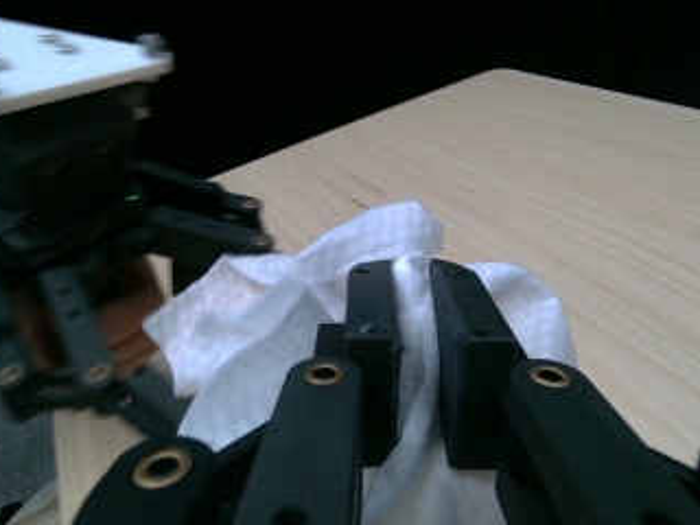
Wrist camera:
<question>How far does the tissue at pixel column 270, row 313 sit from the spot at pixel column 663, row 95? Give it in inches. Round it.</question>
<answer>Close to 66 in.</answer>
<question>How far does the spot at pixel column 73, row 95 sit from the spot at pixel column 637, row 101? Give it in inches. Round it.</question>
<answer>Close to 21 in.</answer>
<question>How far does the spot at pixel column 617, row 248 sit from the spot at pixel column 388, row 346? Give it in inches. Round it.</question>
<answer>Close to 12 in.</answer>
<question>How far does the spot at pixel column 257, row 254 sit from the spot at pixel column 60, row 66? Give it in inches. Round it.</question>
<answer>Close to 4 in.</answer>
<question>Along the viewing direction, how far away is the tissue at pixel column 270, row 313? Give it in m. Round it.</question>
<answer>I'd estimate 0.12 m.</answer>
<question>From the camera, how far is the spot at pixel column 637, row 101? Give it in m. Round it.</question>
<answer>0.50 m from the camera.</answer>
